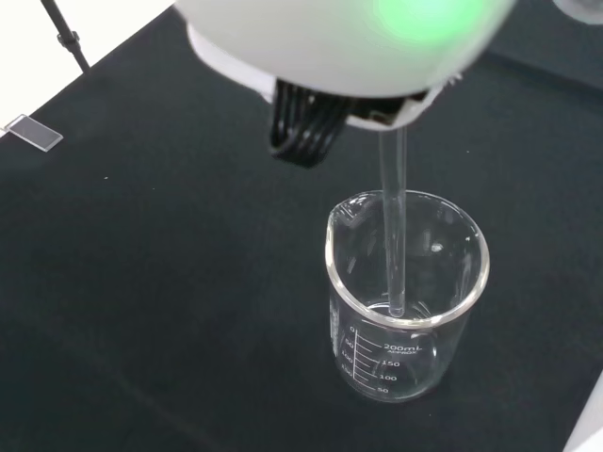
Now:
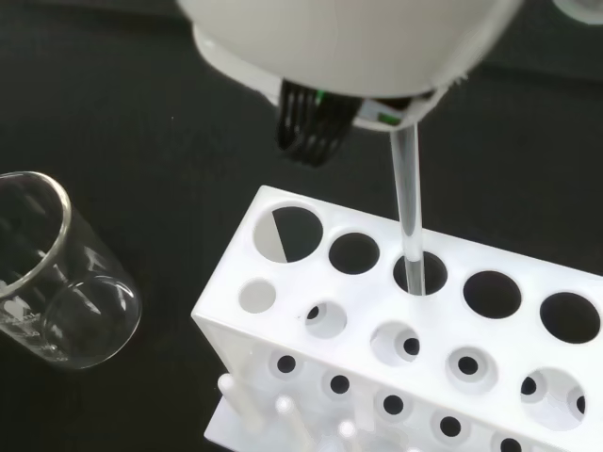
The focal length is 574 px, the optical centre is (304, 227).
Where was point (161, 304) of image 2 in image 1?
[468, 354]
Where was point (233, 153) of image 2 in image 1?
[541, 206]
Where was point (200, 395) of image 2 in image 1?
out of view
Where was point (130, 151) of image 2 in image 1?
[425, 178]
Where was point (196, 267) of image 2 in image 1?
[506, 324]
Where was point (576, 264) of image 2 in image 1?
out of view
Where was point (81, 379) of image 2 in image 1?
[383, 413]
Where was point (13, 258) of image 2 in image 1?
[359, 273]
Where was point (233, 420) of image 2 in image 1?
out of view
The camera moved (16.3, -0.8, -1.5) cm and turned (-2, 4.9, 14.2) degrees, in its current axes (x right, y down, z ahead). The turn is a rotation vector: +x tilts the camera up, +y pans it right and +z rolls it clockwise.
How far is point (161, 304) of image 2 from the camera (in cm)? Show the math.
Match in image 1: (468, 354)
Lens distortion: small
Without the rotation = (468, 354) rotated by (2, -4.9, -14.2) degrees = (438, 294)
Disparity in x = 438 − 161 = 277 px
Pixels from centre = 438 − 304 = 134 px
Depth = (focal length × move right − pixels from centre × move ahead) / disparity = (574 × 16.3 − 134 × (-1.5)) / 277 = (9356.2 − (-201)) / 277 = 9557.2 / 277 = 34.5 cm
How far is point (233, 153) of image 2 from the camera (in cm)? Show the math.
Match in image 1: (541, 206)
Lens distortion: small
Without the rotation = (541, 206) rotated by (2, -4.9, -14.2) degrees = (472, 137)
Disparity in x = 472 − 233 = 239 px
Pixels from centre = 472 − 304 = 168 px
Depth = (focal length × move right − pixels from centre × move ahead) / disparity = (574 × 16.3 − 168 × (-1.5)) / 239 = (9356.2 − (-252)) / 239 = 9608.2 / 239 = 40.2 cm
